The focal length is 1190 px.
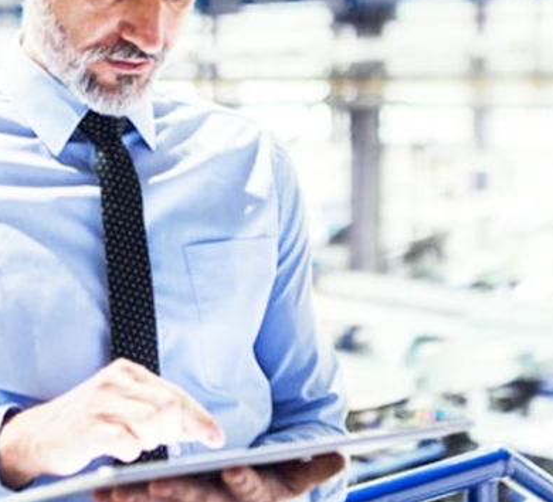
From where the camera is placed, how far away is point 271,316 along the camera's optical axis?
144 centimetres

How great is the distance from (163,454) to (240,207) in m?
0.29

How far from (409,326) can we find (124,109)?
265 inches

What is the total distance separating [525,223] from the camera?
40.2 feet

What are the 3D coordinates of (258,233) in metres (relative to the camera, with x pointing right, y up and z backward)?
(-0.02, 0.02, -1.38)

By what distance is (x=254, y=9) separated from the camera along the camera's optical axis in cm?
876

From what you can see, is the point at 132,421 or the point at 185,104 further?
the point at 185,104

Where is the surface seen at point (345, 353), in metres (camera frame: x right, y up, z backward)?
(0.50, -0.75, -8.94)

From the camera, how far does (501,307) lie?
24.2 feet

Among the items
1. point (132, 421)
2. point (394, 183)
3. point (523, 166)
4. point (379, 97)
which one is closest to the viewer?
point (132, 421)

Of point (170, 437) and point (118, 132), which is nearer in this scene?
point (170, 437)

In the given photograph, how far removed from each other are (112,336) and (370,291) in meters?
7.28

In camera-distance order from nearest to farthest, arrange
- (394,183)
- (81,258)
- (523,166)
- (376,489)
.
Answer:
(81,258) < (376,489) < (523,166) < (394,183)

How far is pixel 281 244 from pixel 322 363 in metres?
0.15

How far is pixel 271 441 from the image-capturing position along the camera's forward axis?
4.48ft

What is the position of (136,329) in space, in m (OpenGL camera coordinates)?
(-0.15, -0.08, -1.25)

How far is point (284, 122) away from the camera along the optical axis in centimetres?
1072

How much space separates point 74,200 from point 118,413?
325 millimetres

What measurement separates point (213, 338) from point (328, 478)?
0.23 metres

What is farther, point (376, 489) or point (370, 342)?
point (370, 342)

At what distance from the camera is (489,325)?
7.35 metres

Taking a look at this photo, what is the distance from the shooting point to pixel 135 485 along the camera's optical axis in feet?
3.44

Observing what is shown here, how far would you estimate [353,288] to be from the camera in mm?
8616
